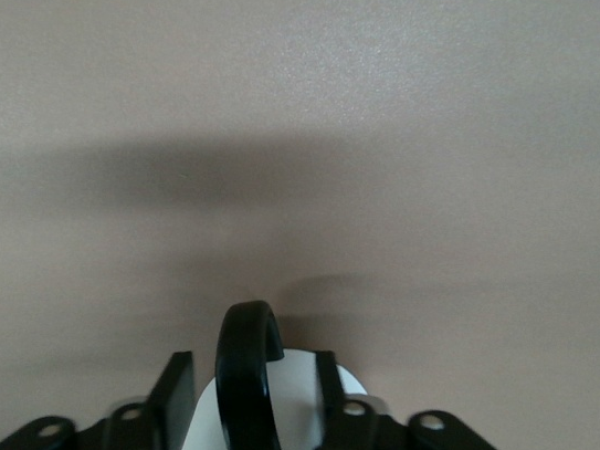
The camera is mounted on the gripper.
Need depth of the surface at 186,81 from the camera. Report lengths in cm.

17 centimeters

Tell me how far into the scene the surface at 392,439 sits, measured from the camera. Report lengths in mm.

111 millimeters

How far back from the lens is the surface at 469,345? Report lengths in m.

0.20 meters

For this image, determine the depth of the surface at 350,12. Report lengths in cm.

17 centimeters

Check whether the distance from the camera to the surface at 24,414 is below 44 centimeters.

yes

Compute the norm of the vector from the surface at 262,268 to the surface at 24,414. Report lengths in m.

0.14 meters

